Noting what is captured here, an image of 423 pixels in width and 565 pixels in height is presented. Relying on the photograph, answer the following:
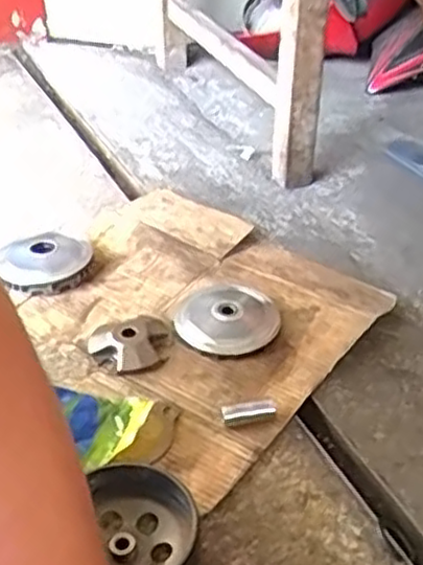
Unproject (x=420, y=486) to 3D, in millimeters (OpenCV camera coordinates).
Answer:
(194, 188, 689)

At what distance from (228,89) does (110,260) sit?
806 millimetres

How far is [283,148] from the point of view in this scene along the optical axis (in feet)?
4.078

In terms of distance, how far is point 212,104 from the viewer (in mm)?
1604

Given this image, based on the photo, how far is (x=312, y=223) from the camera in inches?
45.58

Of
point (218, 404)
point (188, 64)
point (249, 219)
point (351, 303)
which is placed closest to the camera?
point (218, 404)

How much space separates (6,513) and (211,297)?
2.075 feet

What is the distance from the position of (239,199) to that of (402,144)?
0.382 m

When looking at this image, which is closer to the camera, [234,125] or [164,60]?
[234,125]

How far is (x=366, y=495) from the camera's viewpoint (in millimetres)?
670

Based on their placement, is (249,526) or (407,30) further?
(407,30)

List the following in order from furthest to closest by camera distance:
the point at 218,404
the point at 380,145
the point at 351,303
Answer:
the point at 380,145
the point at 351,303
the point at 218,404

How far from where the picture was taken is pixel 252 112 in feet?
5.127

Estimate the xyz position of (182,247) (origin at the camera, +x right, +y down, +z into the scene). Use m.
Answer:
(-0.038, -0.045, 0.999)

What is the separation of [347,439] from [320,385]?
0.257 feet

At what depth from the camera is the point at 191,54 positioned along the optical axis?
1.740m

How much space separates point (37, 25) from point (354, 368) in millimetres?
1156

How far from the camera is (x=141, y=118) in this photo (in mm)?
1392

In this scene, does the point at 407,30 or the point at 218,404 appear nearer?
the point at 218,404

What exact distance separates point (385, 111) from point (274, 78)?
0.361 metres

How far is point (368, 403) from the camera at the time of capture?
766 mm

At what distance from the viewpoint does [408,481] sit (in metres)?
0.695

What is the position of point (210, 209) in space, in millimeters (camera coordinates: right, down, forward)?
(-1, -102, 1078)
